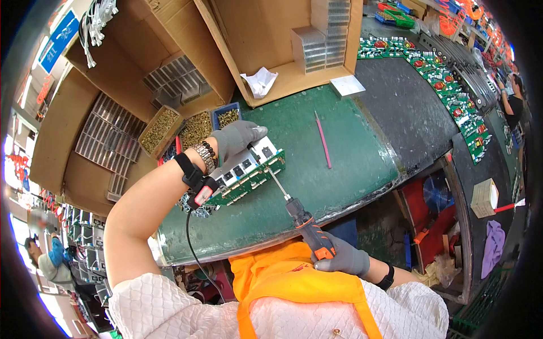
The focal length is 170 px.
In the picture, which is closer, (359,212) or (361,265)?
(361,265)

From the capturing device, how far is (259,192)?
0.47 meters

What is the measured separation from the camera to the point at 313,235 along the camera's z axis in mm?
306

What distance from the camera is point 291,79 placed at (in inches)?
22.50

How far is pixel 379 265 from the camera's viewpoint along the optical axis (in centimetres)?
26.9

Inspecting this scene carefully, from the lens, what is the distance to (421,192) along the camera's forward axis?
70.4 cm

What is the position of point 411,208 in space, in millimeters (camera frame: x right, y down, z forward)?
(784, 252, 712)

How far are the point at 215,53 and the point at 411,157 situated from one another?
0.68 metres

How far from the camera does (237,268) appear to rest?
515mm

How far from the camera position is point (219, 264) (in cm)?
74.9

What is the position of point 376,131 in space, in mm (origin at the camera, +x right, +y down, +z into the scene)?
(331, -101, 470)

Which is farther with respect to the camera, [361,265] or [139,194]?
[361,265]

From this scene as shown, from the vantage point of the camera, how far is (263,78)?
59.1cm

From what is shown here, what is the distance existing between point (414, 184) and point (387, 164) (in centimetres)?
57.2

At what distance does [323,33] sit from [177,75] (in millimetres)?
547

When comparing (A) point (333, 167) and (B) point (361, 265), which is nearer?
(B) point (361, 265)

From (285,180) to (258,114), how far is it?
0.24 m

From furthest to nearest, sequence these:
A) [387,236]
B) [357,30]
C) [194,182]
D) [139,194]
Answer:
[387,236] > [357,30] > [194,182] > [139,194]

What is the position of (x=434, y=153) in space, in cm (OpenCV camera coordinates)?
(57.9, -3.7, 41.3)

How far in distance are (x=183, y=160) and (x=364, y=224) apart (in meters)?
1.20

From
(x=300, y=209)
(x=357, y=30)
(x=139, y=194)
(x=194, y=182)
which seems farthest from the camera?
(x=357, y=30)

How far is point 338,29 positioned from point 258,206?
61.5cm

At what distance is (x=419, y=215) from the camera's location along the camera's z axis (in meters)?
0.68
